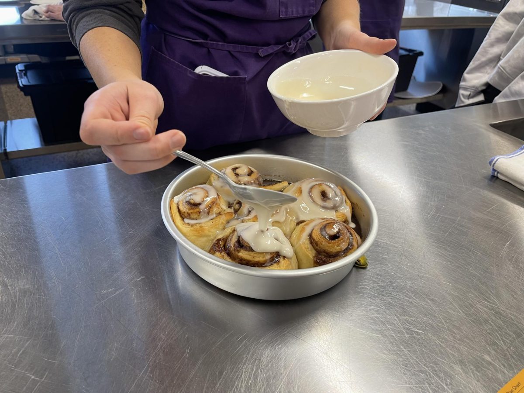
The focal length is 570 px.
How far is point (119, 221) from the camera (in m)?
0.72
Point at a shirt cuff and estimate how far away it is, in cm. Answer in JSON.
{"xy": [102, 22], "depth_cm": 71.2}
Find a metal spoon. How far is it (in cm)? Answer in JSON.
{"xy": [244, 189], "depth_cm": 60.5}
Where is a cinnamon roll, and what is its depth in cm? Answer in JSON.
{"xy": [254, 246], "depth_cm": 59.2}
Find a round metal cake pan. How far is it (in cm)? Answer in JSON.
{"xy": [267, 277], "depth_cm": 56.2}
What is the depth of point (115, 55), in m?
0.69
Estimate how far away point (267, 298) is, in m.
0.61
